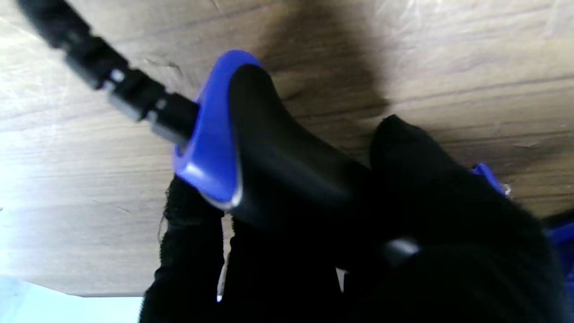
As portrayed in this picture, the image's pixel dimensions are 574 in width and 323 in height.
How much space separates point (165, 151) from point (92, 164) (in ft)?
0.16

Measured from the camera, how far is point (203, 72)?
9.8 centimetres

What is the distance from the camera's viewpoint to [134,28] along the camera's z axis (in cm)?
8.5

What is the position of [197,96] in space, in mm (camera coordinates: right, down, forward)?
(-41, -27, 106)

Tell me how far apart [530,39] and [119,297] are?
570 mm

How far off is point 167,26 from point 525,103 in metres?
0.15

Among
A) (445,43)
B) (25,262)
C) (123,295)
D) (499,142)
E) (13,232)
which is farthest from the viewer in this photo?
(123,295)

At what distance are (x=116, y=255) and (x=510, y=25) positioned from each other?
341mm

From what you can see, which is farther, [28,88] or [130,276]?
[130,276]

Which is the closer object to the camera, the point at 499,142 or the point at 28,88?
the point at 28,88

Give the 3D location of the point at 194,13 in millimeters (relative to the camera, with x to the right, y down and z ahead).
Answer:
(-33, -49, 82)

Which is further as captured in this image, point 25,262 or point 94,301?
point 94,301

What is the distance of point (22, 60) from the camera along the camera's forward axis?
9.4cm

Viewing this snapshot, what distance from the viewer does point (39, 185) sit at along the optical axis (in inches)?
6.22

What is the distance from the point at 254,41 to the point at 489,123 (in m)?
0.11

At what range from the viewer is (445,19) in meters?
0.08

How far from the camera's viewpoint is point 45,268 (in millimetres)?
291

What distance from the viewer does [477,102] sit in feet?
0.35

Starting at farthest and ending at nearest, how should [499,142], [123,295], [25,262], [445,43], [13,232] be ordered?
1. [123,295]
2. [25,262]
3. [13,232]
4. [499,142]
5. [445,43]

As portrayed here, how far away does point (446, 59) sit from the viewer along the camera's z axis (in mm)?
93

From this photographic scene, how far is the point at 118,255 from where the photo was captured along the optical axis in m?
0.25

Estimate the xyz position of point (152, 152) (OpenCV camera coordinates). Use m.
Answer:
(-0.076, -0.003, 0.134)

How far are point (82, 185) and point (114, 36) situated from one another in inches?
4.62
